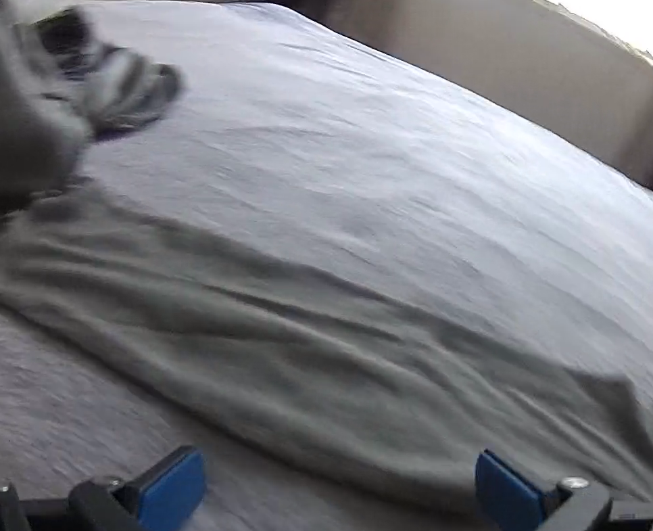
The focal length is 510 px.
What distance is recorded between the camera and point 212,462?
15.4 cm

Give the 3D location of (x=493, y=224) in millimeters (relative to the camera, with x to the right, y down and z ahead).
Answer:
(149, -39, 438)

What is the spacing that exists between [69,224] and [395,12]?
2498 millimetres

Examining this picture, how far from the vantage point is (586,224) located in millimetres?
590

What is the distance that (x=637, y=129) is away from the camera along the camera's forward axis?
204.7cm

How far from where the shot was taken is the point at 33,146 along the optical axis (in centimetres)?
21.1

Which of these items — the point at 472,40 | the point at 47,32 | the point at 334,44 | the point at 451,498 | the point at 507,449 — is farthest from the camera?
the point at 472,40

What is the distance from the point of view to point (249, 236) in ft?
0.914

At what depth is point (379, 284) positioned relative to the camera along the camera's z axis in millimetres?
278

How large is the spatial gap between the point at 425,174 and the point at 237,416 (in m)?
0.376

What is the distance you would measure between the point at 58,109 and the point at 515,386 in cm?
27.8

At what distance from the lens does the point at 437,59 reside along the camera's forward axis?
2.335m

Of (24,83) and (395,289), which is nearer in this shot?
(24,83)

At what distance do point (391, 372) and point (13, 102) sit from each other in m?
0.219

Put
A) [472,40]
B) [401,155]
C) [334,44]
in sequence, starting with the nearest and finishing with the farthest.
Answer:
1. [401,155]
2. [334,44]
3. [472,40]

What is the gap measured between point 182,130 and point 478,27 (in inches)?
89.50

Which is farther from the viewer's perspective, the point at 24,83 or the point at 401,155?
the point at 401,155

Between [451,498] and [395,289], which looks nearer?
[451,498]

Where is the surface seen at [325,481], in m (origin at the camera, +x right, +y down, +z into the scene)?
(-0.001, 0.073, 0.161)

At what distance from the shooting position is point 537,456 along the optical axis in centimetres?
20.1

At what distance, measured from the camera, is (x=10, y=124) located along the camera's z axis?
0.650ft

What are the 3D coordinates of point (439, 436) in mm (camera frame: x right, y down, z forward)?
(46, 69, 193)

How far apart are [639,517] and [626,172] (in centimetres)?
246.7
